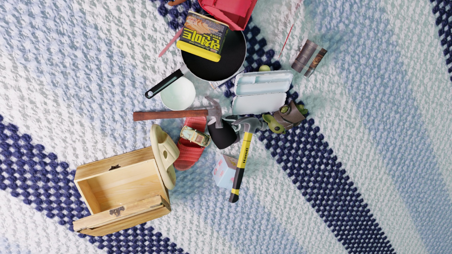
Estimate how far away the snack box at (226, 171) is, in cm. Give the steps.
Endpoints: (227, 155), (220, 187)
Actual size ≈ 12.7 cm
Size in the image = √((227 - 220)² + (187 - 155)²) = 33 px
Focal length ≈ 320 px
Distance from the camera = focal length · actual size / size in the image = 320 · 12.7 / 33 = 123.2 cm
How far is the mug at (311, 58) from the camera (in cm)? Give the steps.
Endpoints: (317, 44), (300, 73)
Actual size ≈ 11.7 cm
Size in the image = √((317 - 300)² + (73 - 44)²) = 34 px
Distance from the camera = focal length · actual size / size in the image = 320 · 11.7 / 34 = 110.1 cm
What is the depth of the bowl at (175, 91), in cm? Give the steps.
Endpoints: (164, 106), (193, 85)
Actual size ≈ 11.8 cm
Size in the image = √((193 - 164)² + (106 - 85)²) = 36 px
Distance from the camera = focal length · actual size / size in the image = 320 · 11.8 / 36 = 104.9 cm
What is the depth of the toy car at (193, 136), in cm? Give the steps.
Endpoints: (181, 130), (210, 142)
Actual size ≈ 10.9 cm
Size in the image = √((210 - 181)² + (142 - 130)²) = 31 px
Distance from the camera = focal length · actual size / size in the image = 320 · 10.9 / 31 = 112.5 cm
